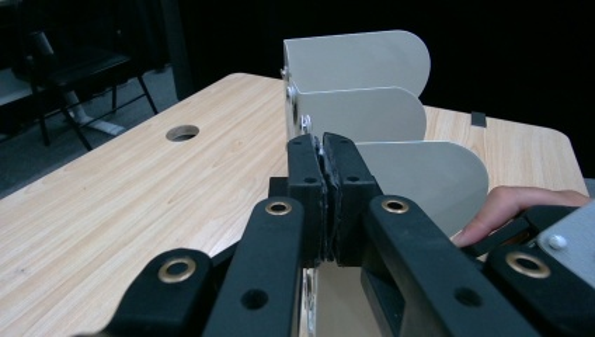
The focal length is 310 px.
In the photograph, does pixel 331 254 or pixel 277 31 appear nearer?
pixel 331 254

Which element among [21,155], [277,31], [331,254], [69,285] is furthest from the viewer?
[21,155]

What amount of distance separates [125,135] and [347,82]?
0.372m

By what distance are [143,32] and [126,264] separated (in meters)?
2.455

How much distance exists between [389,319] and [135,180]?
0.382 metres

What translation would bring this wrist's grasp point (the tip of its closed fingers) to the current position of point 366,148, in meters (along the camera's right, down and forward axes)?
(0.021, -0.016, 0.020)

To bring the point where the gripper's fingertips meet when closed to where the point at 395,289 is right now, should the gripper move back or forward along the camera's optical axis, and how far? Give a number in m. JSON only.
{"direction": "back", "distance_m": 0.042}

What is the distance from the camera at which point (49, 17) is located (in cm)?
122.7

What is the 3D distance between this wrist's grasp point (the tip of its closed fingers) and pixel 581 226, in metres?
0.128

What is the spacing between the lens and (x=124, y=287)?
0.262 meters

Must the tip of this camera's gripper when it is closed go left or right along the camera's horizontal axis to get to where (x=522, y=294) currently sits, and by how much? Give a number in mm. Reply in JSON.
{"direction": "right", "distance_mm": 29}

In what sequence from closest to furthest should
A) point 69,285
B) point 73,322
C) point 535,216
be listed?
point 535,216 < point 73,322 < point 69,285

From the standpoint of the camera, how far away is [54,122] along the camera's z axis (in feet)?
6.033

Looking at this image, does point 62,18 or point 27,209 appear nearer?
point 27,209

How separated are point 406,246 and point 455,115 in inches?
19.61

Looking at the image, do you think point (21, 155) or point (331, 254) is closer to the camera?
point (331, 254)

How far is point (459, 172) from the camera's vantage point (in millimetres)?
139

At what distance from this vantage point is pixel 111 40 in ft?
5.681

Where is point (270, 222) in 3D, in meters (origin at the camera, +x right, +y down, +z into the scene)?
(-0.006, 0.012, 0.070)

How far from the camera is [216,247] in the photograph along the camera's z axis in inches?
11.53

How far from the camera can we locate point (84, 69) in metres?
1.413

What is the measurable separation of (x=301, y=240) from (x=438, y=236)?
0.029 meters

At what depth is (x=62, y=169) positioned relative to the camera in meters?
0.400

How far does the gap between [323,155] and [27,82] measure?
192.6 cm

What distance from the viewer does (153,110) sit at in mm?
1789

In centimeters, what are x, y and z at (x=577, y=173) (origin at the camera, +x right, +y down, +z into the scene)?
(34.2, 0.6, 37.0)

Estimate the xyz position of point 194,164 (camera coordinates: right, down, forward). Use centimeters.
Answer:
(-13.6, -0.5, 40.1)
